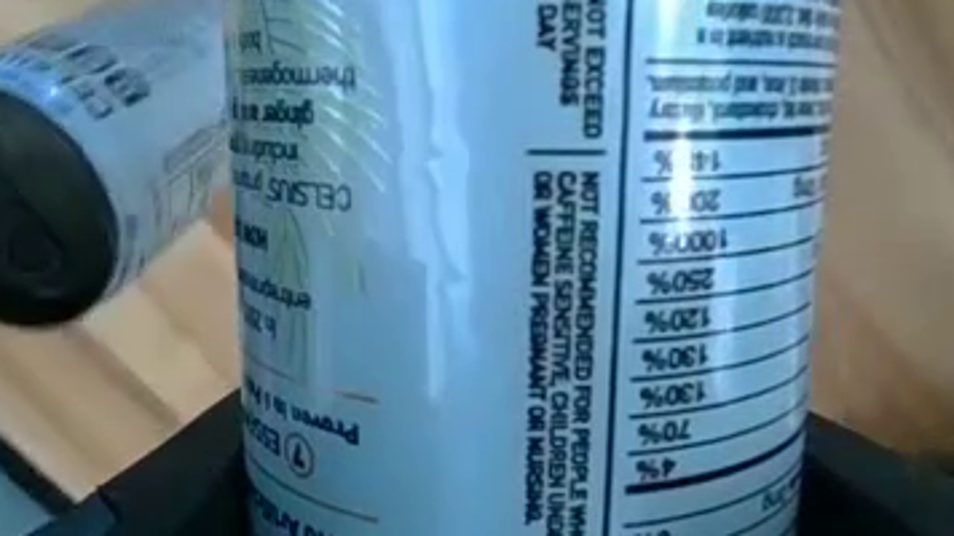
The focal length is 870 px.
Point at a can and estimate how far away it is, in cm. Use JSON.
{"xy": [46, 151], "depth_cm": 16.6}
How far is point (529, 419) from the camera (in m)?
0.066
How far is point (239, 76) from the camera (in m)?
0.074
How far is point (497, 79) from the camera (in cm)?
6.2
